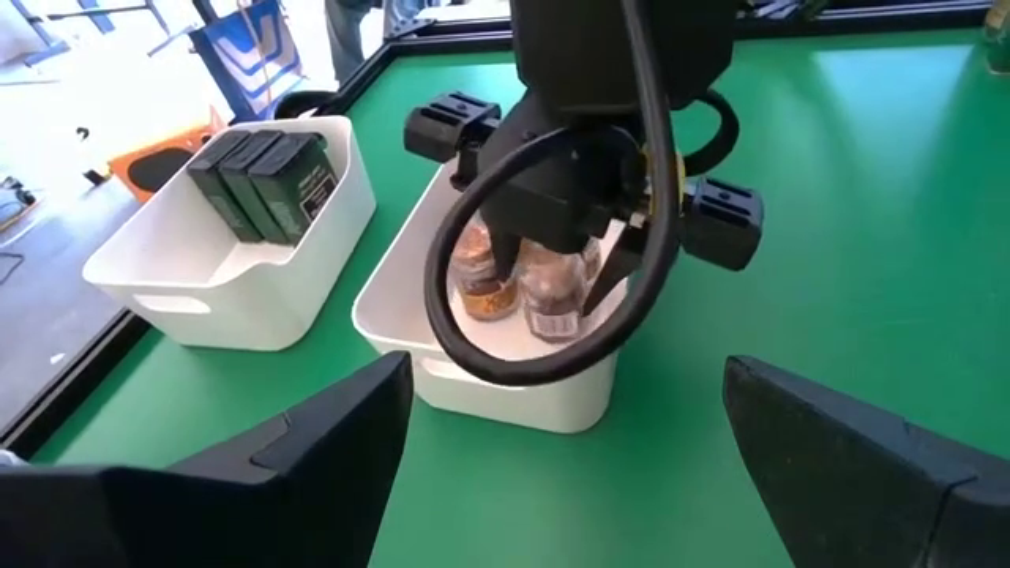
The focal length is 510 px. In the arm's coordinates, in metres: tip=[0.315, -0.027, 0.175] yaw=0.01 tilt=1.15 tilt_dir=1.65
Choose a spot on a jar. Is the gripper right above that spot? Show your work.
Jar: pixel (553, 278)
Going straight down, the gripper lands: below the image
Error right in the image: about -0.003 m
Error up in the image: about 0.152 m
Image right, in the arm's axes = (cos(yaw), sin(yaw)) = (cos(0.01), sin(0.01)) = (1.000, 0.010)
Image up, in the arm's axes = (-sin(yaw), cos(yaw)) = (-0.010, 1.000)
Move = error right * image right + error up * image up = -0.003 * (1.000, 0.010) + 0.152 * (-0.010, 1.000) = (-0.005, 0.152) m
Goal = tip + move = (0.315, -0.027) + (-0.005, 0.152) = (0.310, 0.125) m
Length of the move = sqrt((-0.005)^2 + 0.152^2) = 0.152 m
Lined up (within 0.02 m)? 0.152 >= 0.02, so no
